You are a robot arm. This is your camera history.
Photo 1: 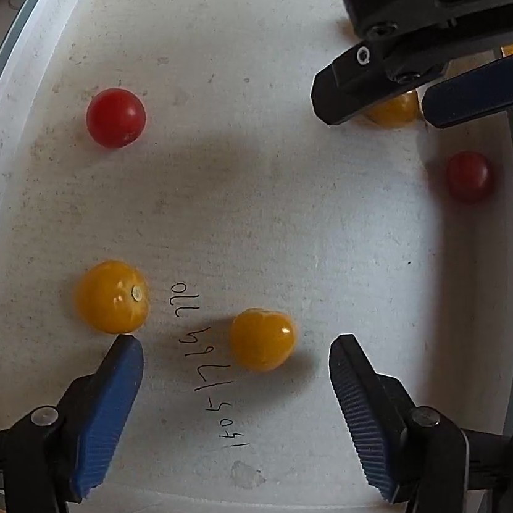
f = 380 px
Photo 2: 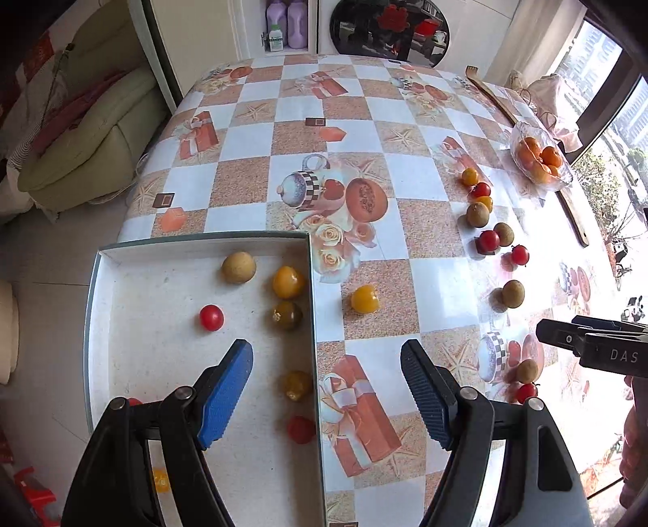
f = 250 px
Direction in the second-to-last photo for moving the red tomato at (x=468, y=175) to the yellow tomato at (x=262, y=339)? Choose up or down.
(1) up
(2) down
(2)
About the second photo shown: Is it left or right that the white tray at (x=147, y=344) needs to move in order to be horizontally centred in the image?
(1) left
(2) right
(2)
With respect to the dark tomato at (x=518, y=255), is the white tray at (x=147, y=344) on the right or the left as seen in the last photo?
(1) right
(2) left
(2)
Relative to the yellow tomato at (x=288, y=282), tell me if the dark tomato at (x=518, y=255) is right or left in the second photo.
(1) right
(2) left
(1)
